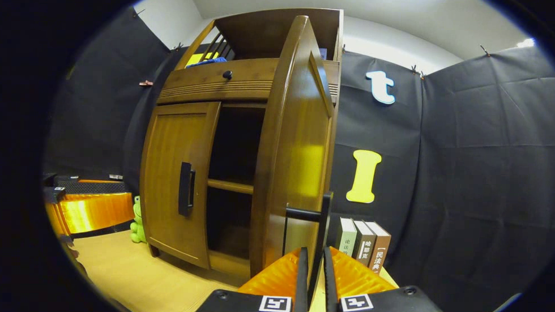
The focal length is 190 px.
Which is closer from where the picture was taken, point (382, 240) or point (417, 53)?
point (382, 240)

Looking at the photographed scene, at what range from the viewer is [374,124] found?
83.0 cm

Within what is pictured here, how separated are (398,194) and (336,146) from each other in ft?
1.48

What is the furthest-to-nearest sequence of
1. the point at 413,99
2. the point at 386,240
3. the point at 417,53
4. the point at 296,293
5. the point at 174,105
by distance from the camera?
the point at 417,53 > the point at 413,99 > the point at 174,105 > the point at 386,240 > the point at 296,293

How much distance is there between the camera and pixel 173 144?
43.4 cm

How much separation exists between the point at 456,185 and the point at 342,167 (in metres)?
0.57

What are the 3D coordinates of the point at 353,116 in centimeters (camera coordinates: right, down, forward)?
(38.0, -23.7, 85.4)

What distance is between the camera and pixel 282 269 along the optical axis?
0.09 meters

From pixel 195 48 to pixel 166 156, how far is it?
49.6 centimetres

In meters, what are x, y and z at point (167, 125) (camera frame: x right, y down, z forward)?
(-0.319, -0.101, 0.447)

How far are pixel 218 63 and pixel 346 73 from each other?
0.73 m

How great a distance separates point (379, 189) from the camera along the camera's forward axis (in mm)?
808

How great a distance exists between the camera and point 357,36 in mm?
1268

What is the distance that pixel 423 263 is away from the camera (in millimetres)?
508

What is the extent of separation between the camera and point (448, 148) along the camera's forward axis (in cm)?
56.5

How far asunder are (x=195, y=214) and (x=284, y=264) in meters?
0.38

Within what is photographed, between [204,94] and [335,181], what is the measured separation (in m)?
0.73

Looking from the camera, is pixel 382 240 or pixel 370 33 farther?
pixel 370 33

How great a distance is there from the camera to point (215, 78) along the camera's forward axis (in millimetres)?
435

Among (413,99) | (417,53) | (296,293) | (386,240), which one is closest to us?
(296,293)

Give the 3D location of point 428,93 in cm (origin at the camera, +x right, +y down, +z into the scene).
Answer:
(85.7, -44.6, 73.3)

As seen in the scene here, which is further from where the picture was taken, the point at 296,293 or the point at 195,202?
the point at 195,202

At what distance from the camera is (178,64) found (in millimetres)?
512
